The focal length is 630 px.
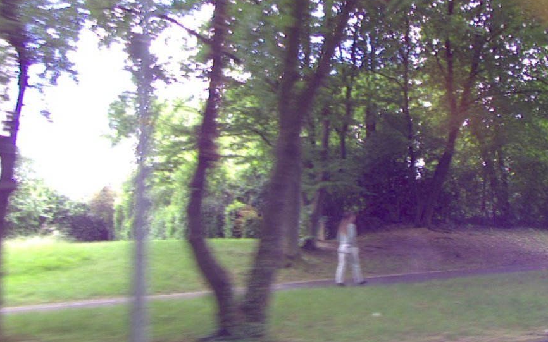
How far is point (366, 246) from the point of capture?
21.0 meters

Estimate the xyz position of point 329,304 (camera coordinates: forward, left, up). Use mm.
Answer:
(8918, -795, -1843)

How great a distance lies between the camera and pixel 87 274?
13.8m

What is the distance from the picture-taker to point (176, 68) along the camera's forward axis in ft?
74.4

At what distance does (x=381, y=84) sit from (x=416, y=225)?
654 centimetres

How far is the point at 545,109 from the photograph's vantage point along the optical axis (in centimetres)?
2221

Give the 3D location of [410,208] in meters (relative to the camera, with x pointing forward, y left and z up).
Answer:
(27.66, -6.06, -1.60)

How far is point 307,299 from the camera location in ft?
31.0

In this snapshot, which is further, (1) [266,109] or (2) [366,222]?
(2) [366,222]

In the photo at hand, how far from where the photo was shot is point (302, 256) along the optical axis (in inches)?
642

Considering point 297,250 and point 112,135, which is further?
point 112,135

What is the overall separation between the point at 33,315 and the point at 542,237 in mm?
21428

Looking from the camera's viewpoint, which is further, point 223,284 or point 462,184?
point 462,184

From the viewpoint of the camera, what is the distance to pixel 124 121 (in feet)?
74.2

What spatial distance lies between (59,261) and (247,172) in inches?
606

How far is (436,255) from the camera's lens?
19.5 meters

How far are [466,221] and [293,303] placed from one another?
1922 cm

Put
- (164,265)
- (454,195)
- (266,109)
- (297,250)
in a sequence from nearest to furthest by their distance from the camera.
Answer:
(164,265)
(297,250)
(266,109)
(454,195)

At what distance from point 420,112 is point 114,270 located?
52.5 ft

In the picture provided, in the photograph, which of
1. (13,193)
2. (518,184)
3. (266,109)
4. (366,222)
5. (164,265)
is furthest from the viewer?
(518,184)

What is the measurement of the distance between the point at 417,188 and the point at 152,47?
67.6ft

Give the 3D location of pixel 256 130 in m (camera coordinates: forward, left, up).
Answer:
(23.30, 0.64, 1.43)

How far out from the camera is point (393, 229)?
964 inches
